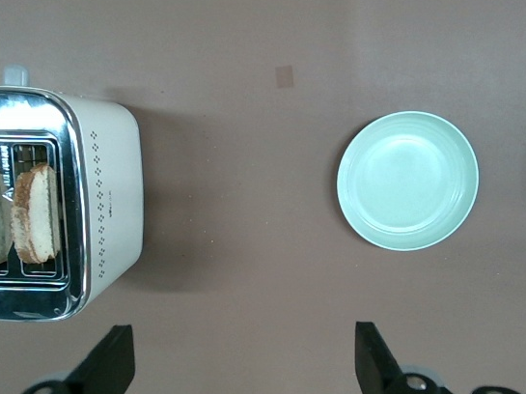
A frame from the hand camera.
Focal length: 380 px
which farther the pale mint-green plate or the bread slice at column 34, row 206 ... pale mint-green plate
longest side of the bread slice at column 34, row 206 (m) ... 0.092
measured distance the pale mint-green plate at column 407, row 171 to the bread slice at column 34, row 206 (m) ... 0.462
